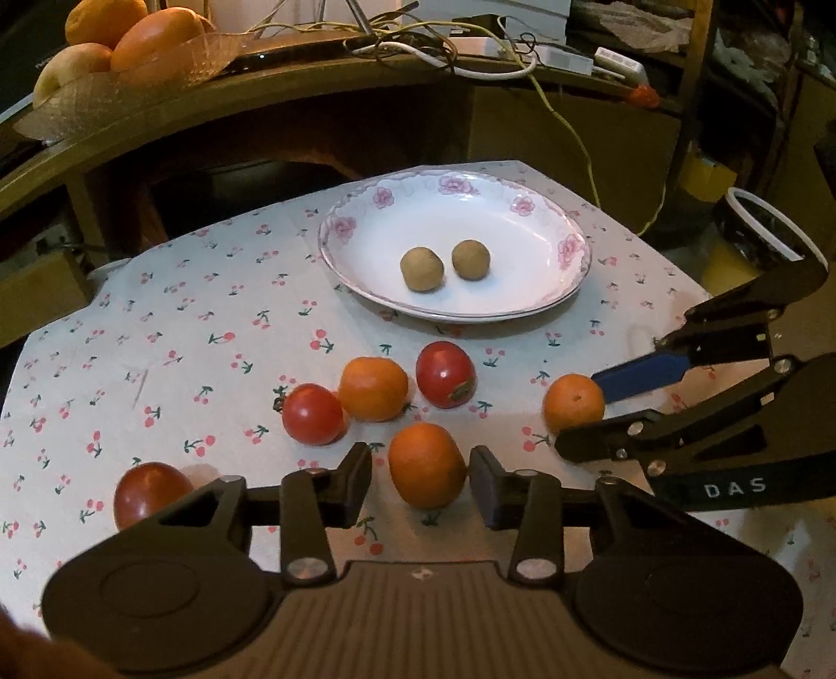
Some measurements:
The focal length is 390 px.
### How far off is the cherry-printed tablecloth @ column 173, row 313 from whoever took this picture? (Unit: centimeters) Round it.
roughly 24 cm

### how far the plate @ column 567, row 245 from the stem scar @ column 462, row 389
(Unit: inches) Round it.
roughly 6 in

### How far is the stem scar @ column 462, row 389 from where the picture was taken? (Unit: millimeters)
roughly 188 mm

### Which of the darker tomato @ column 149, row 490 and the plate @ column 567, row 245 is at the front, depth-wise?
the darker tomato

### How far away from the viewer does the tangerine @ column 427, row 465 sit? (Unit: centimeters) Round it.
roughly 14 cm

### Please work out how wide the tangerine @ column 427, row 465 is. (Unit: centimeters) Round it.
roughly 3 cm

